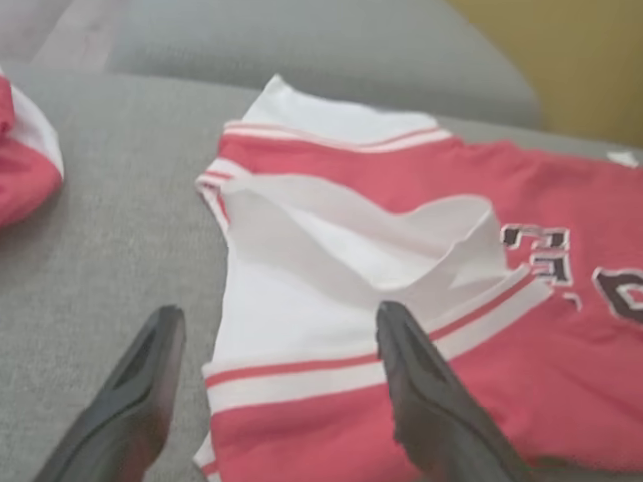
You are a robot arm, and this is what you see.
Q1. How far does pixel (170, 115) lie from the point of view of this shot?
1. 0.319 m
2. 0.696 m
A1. 1

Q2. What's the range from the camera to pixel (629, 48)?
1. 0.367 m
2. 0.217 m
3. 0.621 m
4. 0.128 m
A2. 3

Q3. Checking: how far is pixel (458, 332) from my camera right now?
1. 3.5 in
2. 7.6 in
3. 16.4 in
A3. 2

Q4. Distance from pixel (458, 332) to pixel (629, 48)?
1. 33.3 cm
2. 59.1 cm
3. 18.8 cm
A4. 2

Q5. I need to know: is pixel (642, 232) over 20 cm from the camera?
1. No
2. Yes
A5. 2

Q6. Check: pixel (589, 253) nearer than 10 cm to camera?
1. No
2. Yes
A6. 1

